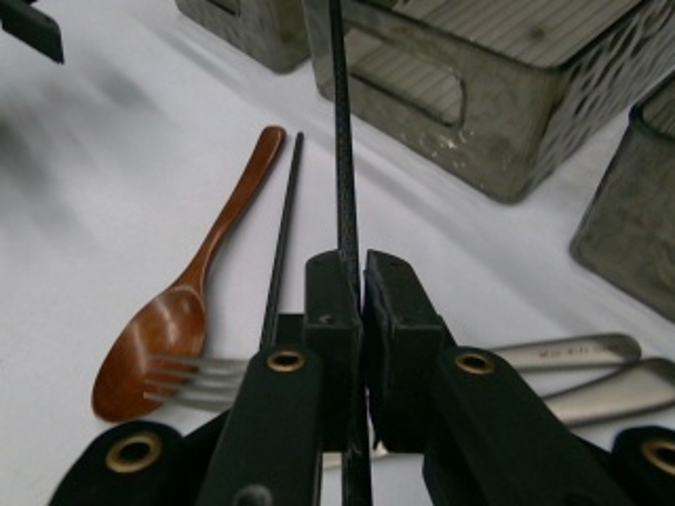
Estimate the distance from the camera to the surface at column 55, row 351. Round it.

8 inches

Camera-to-surface at column 458, row 62 range? Round it.

8 inches

6 inches — is the surface at column 481, row 275 closer than that to the camera?

no

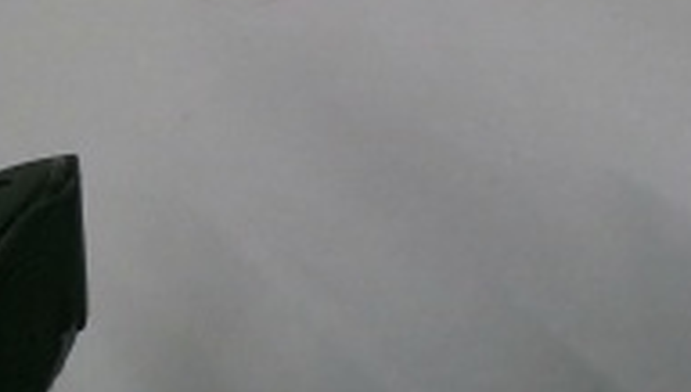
Estimate the distance from the camera to the surface at column 516, row 37. Round it.

6 inches

Camera-to-surface at column 480, row 199 range? Round it.

5 inches

2 inches — is the surface at column 160, row 336 closer than that to the camera?

no

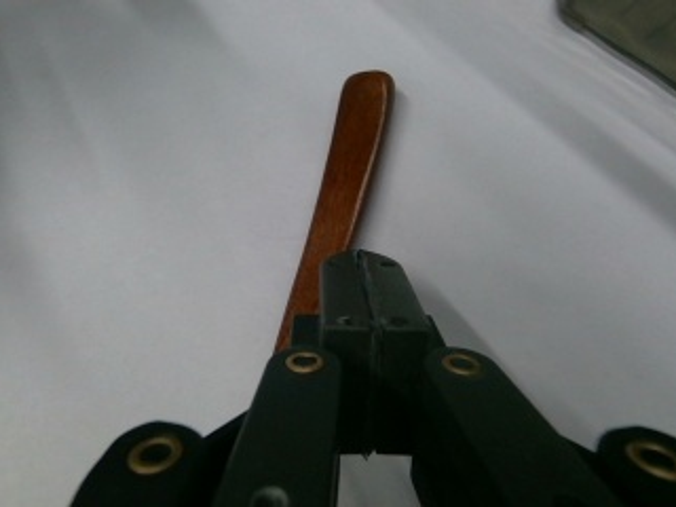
Estimate the distance from the camera to the surface at column 208, row 398. Round it.

4 inches

Camera-to-surface at column 49, row 189 range? Round it.

6 inches

7.2 inches — is the surface at column 39, row 322 closer than that to the camera?

yes

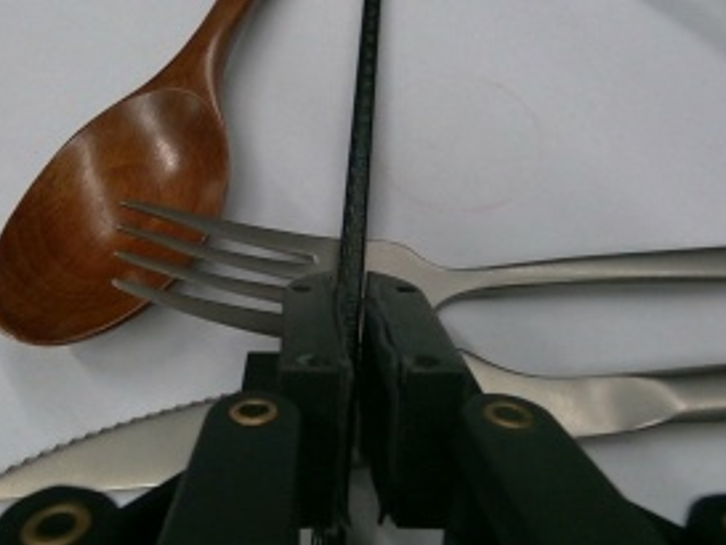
Estimate the distance from the camera to the surface at column 402, row 83. Round it.

6 inches

Camera-to-surface at column 30, row 405 range? Round it.

4 inches

10 inches — is the surface at column 413, row 43 closer than that to the camera?

yes

